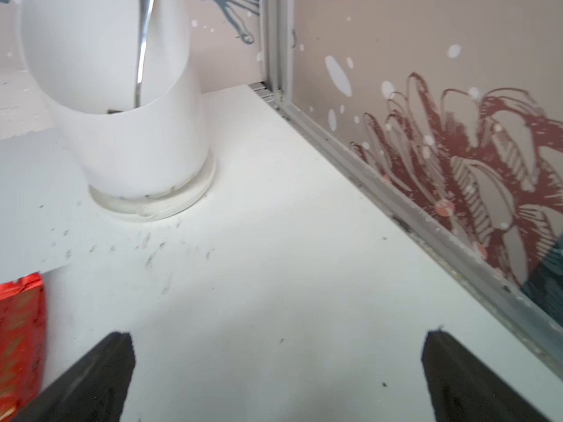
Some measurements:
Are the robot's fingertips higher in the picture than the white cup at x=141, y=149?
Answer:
No.
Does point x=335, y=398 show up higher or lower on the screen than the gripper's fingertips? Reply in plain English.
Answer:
In the picture, point x=335, y=398 appears lower than the gripper's fingertips.
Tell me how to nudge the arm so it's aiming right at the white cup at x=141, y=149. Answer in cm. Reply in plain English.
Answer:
Needs 10.0 centimeters left and 0.1 centimeters up to point at the white cup at x=141, y=149.
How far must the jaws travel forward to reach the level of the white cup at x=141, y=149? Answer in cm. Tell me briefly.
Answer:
Around 14.7 centimeters forward.
